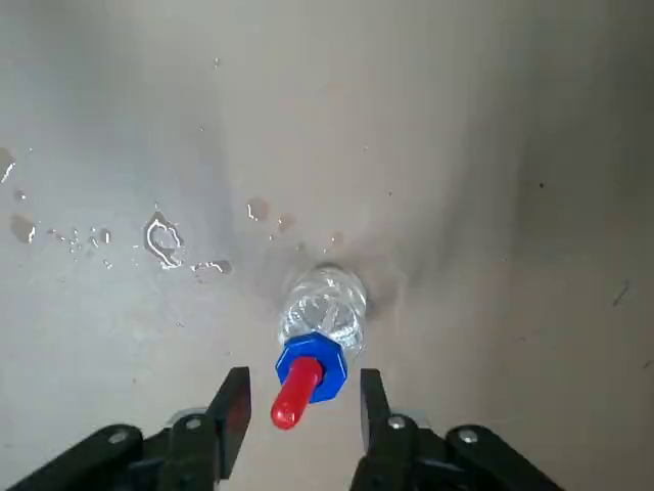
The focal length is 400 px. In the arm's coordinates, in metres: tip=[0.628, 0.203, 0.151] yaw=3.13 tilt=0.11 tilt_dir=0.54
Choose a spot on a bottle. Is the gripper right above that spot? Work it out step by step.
Bottle: pixel (323, 314)
Going straight down, the gripper lands at: (319, 343)
Error right in the picture ≈ -0.002 m
Error up in the picture ≈ 0.003 m
Picture right, in the arm's axes = (cos(yaw), sin(yaw)) = (cos(3.13), sin(3.13)) = (-1.000, 0.012)
Picture up, in the arm's axes = (-sin(yaw), cos(yaw)) = (-0.012, -1.000)
Move = error right × picture right + error up × picture up = -0.002 × (-1.000, 0.012) + 0.003 × (-0.012, -1.000) = (0.002, -0.003) m
Target = tip + move = (0.628, 0.203) + (0.002, -0.003) = (0.630, 0.200) m
Length of the move = √(0.002² + (-0.003)²) = 0.004 m
Lined up (within 0.02 m)? 0.004 < 0.02, so yes
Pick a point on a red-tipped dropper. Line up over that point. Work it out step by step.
Red-tipped dropper: pixel (302, 378)
Going straight down, the gripper lands at: (319, 343)
Error right in the picture ≈ -0.006 m
Error up in the picture ≈ -0.009 m
Picture right, in the arm's axes = (cos(yaw), sin(yaw)) = (cos(3.13), sin(3.13)) = (-1.000, 0.012)
Picture up, in the arm's axes = (-sin(yaw), cos(yaw)) = (-0.012, -1.000)
Move = error right × picture right + error up × picture up = -0.006 × (-1.000, 0.012) + (-0.009) × (-0.012, -1.000) = (0.006, 0.009) m
Target = tip + move = (0.628, 0.203) + (0.006, 0.009) = (0.634, 0.212) m
Length of the move = √(0.006² + 0.009²) = 0.011 m
Lined up already (within 0.02 m)? 0.011 < 0.02, so yes
